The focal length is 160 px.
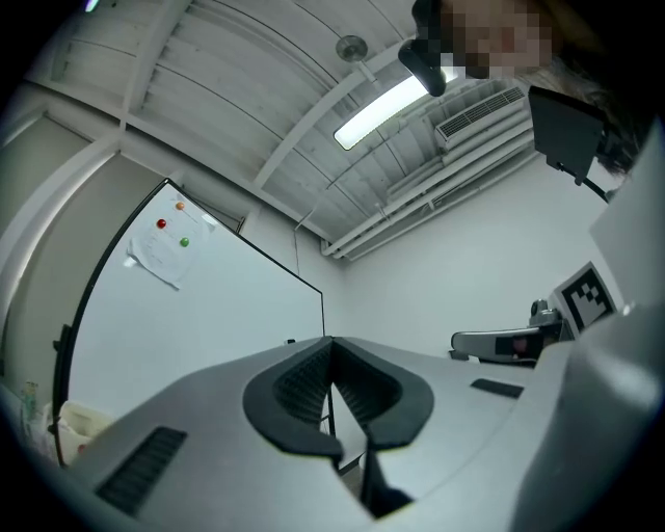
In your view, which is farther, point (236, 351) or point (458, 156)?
point (458, 156)

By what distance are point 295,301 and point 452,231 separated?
1.84 metres

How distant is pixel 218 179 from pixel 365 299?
87.98 inches

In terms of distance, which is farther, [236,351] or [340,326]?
[340,326]

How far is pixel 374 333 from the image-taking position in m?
1.75

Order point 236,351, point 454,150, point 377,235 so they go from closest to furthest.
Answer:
point 236,351
point 454,150
point 377,235

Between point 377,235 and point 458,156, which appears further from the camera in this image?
point 377,235

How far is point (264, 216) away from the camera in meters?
1.65

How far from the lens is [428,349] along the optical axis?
1282mm

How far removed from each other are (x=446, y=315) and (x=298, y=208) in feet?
6.61

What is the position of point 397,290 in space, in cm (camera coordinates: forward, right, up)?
(177.6, 77.5, -29.0)

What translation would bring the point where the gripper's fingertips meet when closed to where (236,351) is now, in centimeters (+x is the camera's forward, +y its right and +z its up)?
(38.1, -36.7, -26.8)

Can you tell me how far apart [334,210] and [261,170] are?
41.23 inches

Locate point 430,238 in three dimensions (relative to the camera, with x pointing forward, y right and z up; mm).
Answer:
(1709, 1194, 337)

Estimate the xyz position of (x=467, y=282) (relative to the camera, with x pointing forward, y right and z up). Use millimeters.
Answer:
(1267, 1330, -158)

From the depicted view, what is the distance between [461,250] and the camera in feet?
4.58

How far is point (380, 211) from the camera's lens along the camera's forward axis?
1643mm

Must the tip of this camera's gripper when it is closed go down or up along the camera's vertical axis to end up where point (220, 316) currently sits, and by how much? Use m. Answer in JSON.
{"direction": "down", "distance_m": 0.130}

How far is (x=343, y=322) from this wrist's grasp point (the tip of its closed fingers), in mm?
1963

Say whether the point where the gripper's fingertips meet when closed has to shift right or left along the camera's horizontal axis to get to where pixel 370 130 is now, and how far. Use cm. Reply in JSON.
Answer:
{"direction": "right", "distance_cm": 29.1}

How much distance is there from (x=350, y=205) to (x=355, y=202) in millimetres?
82

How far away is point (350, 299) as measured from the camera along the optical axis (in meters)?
2.18

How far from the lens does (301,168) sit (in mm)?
1523

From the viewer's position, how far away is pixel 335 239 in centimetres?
225.2

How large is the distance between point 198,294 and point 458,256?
2.06 m

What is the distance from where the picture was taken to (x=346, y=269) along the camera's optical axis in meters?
2.46

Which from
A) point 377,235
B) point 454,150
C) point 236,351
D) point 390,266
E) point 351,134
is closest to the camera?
point 236,351
